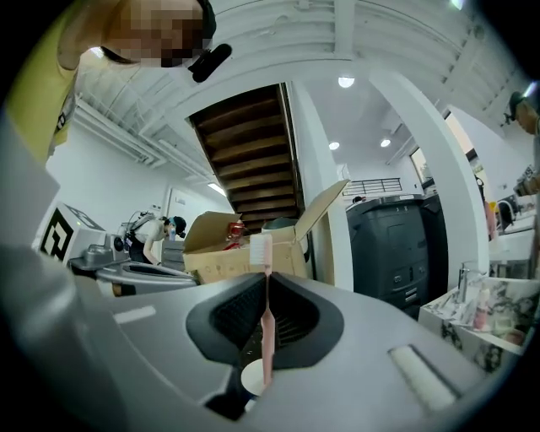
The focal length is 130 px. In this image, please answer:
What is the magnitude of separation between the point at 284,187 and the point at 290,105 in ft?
4.174

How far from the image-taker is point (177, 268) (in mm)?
777

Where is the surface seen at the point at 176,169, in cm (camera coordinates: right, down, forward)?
(-216.7, -100.0, 246.5)

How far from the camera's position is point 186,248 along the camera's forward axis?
1.786 ft

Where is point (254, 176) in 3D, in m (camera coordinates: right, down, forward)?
(-0.271, -0.589, 2.039)

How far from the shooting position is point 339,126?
3.764 meters

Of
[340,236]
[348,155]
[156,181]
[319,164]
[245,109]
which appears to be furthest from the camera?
[348,155]

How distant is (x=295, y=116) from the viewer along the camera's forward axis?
137.6 cm

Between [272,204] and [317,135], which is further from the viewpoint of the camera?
[272,204]

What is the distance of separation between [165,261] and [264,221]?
1894 mm

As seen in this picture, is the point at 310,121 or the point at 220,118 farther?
the point at 220,118

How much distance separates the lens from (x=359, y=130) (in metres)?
3.798

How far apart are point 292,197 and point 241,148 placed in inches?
46.69

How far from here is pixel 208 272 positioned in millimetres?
449

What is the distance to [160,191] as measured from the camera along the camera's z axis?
6.842 ft

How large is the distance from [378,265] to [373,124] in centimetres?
554.9

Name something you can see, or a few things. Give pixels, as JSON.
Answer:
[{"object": "pink toothbrush", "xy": [267, 314]}, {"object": "cup", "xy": [252, 379]}]

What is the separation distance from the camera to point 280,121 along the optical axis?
1.369 meters
